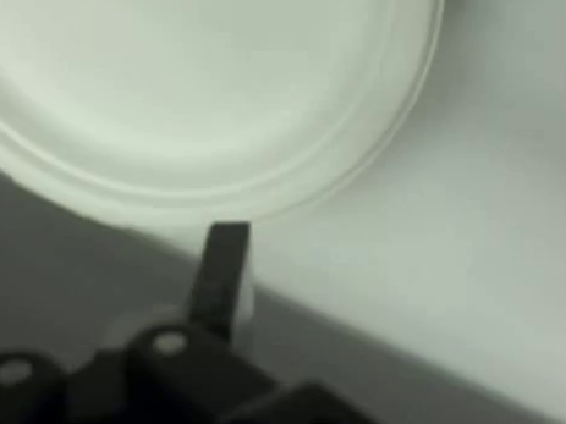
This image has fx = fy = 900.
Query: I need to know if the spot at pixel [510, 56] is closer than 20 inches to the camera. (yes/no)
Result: Yes
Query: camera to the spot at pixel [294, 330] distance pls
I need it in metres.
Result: 0.352 metres
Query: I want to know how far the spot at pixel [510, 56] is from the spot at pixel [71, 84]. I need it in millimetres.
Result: 138 millimetres
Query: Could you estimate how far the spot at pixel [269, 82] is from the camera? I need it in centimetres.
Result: 26.4 centimetres
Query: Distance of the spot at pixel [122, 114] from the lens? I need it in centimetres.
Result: 28.6 centimetres
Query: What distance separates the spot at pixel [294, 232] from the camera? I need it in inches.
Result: 12.8 inches
